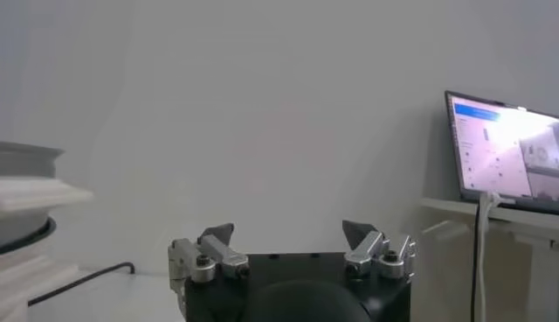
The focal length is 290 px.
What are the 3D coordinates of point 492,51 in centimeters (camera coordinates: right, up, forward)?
(58.1, 31.6, 78.4)

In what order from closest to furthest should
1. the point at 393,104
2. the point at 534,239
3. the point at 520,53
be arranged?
1. the point at 534,239
2. the point at 393,104
3. the point at 520,53

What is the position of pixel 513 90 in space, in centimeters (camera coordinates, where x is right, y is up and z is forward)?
(65.0, 21.1, 79.8)

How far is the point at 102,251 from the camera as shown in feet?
1.837

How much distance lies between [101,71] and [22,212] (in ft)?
1.569

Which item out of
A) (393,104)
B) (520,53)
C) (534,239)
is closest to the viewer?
(534,239)

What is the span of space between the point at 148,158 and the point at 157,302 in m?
0.270

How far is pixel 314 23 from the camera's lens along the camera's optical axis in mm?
658

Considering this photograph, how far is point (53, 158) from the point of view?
24.3 centimetres

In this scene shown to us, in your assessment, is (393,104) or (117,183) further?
(393,104)

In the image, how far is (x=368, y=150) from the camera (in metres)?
0.694

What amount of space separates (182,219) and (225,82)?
11.77 inches

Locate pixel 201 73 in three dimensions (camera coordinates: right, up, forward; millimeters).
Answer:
(-166, 191, 596)

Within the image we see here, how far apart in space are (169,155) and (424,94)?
0.634 metres

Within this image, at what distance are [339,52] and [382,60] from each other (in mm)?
115

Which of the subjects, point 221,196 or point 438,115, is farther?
point 438,115

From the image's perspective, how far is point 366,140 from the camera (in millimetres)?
693

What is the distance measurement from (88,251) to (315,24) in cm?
67.6

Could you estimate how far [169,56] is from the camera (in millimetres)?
577

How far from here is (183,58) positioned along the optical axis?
1.920ft

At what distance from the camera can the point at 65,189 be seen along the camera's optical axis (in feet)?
0.694

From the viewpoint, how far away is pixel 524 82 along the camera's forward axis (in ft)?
2.645

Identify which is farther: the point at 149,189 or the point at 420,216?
the point at 420,216
